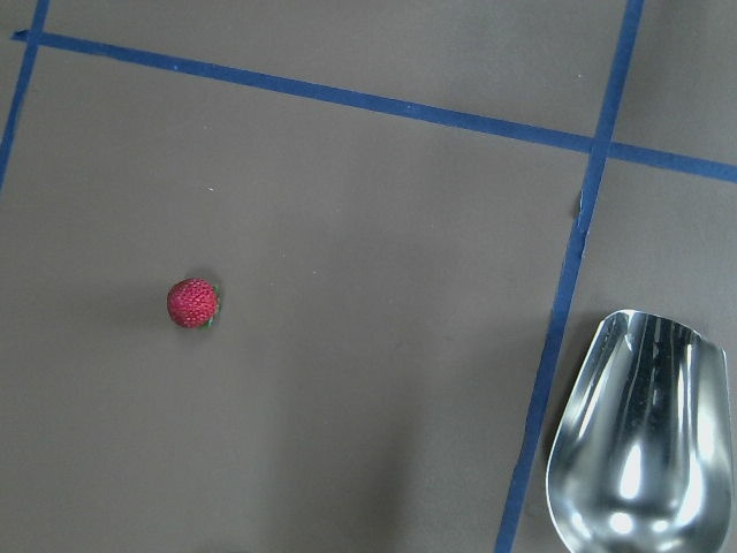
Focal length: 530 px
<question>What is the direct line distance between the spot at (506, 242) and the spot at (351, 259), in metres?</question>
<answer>~0.099 metres</answer>
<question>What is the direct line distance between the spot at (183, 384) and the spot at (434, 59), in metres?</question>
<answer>~0.272 metres</answer>
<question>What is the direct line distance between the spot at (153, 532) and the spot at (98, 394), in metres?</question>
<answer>~0.100 metres</answer>
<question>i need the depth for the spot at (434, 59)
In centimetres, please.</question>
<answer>~34.6 centimetres</answer>
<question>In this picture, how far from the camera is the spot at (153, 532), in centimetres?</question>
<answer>~35.7 centimetres</answer>
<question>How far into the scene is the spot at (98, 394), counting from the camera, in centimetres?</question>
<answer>~36.5 centimetres</answer>
